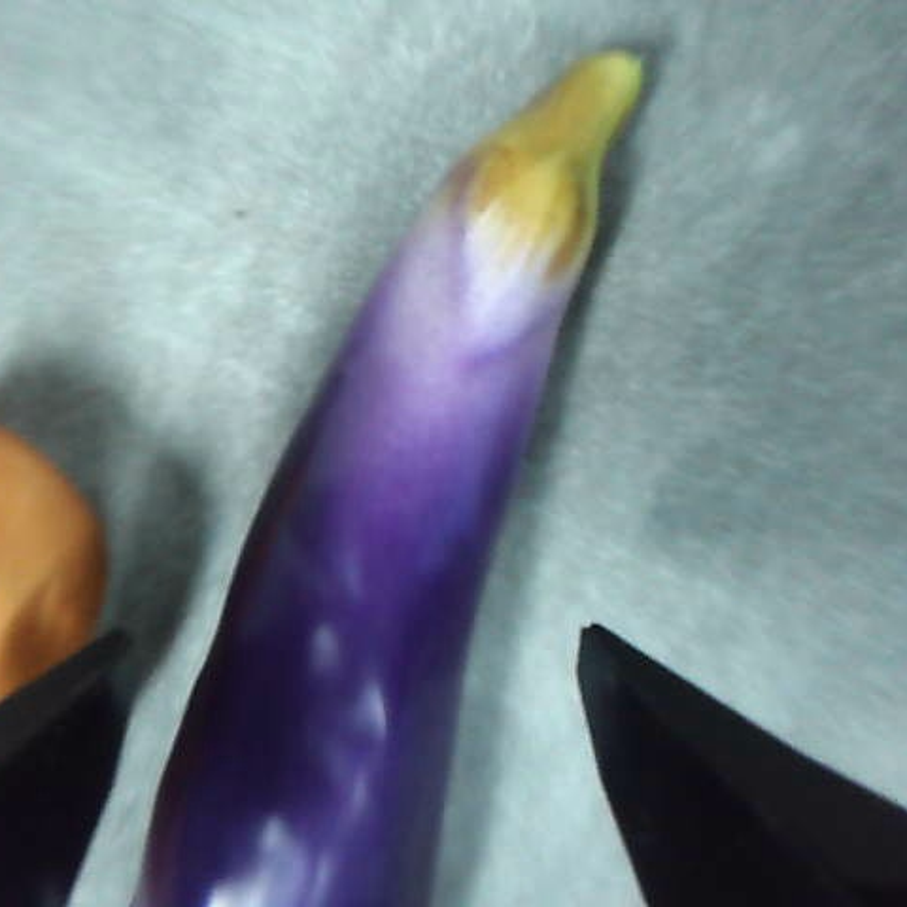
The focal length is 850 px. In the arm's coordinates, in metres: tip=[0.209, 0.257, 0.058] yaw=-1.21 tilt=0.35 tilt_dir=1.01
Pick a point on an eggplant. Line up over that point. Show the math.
Eggplant: at (376, 548)
Where the gripper would land: (360, 655)
Error right in the image: about 0.005 m
Error up in the image: about 0.018 m
Image right, in the arm's axes = (cos(yaw), sin(yaw)) = (cos(-1.21), sin(-1.21)) = (0.353, -0.936)
Image up, in the arm's axes = (-sin(yaw), cos(yaw)) = (0.936, 0.353)
Move = error right * image right + error up * image up = 0.005 * (0.353, -0.936) + 0.018 * (0.936, 0.353) = (0.019, 0.002) m
New position = tip + move = (0.209, 0.257) + (0.019, 0.002) = (0.228, 0.259) m
Length of the move = sqrt(0.019^2 + 0.002^2) = 0.019 m
Already lined up (within 0.02 m)? 0.019 < 0.02, so yes
